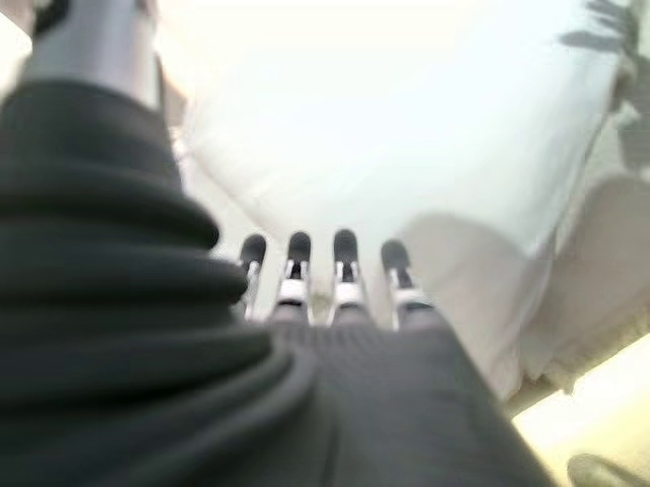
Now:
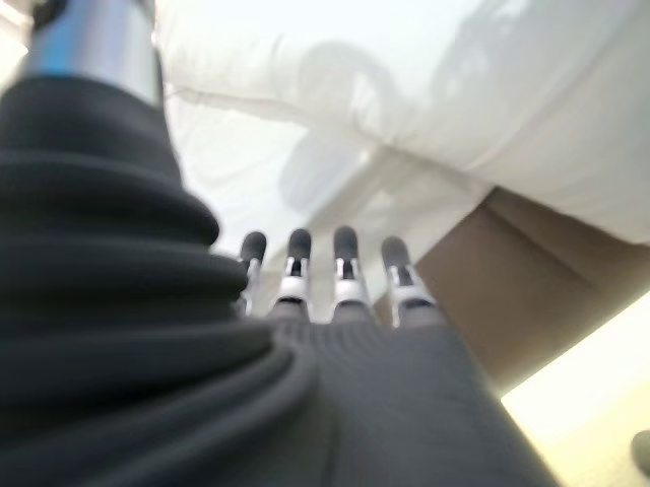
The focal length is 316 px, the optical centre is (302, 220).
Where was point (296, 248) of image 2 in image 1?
on the gripper
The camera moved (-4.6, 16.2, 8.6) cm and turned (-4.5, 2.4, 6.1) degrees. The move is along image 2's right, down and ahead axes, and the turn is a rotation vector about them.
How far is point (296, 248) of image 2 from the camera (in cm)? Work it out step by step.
Match in image 1: it moves with the camera, so can't triangulate
Depth ≈ 14.5 cm
